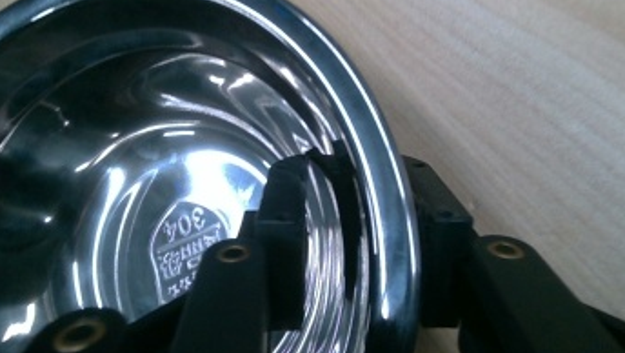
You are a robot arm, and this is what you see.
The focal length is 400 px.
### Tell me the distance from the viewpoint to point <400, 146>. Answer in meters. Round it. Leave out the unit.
0.11

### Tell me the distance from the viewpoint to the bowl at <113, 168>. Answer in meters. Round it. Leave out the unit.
0.12

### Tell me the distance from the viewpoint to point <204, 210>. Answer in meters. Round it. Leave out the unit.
0.11

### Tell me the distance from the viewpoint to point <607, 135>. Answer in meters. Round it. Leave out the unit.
0.10

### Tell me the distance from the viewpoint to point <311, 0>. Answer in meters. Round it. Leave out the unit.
0.13

